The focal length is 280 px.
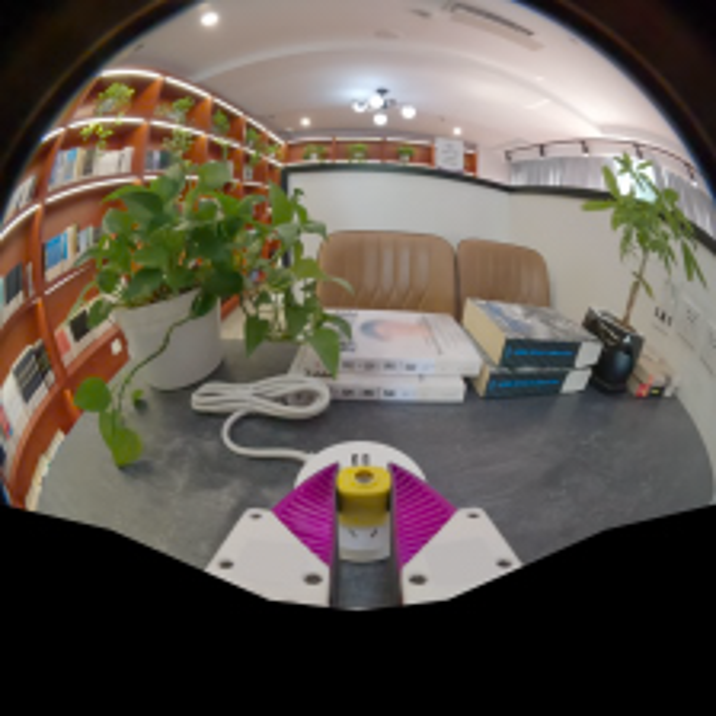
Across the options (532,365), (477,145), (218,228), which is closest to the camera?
(218,228)

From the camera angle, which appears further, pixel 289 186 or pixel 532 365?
pixel 289 186

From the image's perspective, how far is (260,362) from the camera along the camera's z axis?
398 mm

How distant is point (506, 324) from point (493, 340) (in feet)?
0.096

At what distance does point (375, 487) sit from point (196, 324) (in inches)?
11.77

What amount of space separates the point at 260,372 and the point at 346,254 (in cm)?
51.4

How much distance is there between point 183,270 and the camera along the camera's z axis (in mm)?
243

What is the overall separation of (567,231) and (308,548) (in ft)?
3.991

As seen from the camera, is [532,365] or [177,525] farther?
[532,365]

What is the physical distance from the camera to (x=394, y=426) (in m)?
0.292

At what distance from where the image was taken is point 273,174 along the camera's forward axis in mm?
3584

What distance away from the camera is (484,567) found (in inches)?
2.34

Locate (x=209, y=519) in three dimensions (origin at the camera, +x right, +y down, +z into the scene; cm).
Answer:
(-12.5, 13.6, 17.9)

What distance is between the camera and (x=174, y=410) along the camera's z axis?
11.53 inches

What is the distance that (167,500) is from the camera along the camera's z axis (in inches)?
7.25

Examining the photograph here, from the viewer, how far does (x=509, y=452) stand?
25.1 cm

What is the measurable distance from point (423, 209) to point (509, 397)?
1.171 metres

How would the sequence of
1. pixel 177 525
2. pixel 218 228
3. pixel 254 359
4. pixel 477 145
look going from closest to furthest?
pixel 177 525
pixel 218 228
pixel 254 359
pixel 477 145

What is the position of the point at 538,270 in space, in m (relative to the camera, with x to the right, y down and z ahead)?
(0.681, -0.330, 0.860)

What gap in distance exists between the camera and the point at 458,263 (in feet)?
2.756

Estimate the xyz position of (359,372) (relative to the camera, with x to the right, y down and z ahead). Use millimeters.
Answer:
(1, 18, 327)

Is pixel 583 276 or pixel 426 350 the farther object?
pixel 583 276

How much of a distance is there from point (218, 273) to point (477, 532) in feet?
1.051
